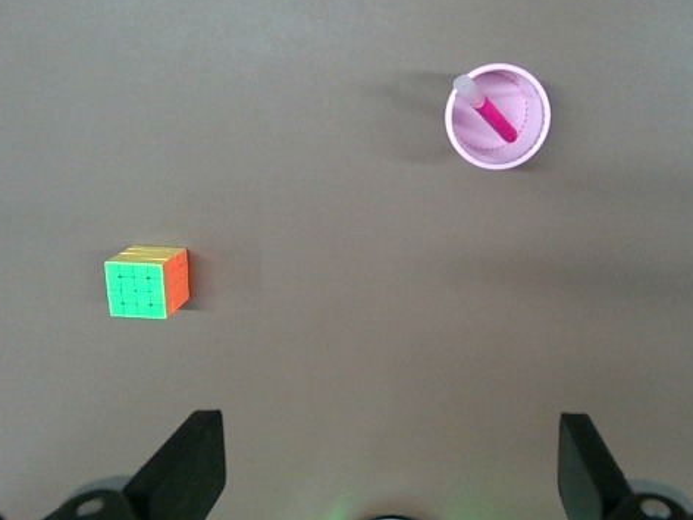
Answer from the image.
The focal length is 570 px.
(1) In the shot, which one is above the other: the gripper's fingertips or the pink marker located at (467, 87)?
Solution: The pink marker located at (467, 87).
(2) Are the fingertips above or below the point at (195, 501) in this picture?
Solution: Above.
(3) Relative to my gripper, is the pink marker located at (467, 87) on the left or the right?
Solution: Right.
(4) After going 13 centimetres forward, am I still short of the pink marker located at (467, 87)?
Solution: Yes.
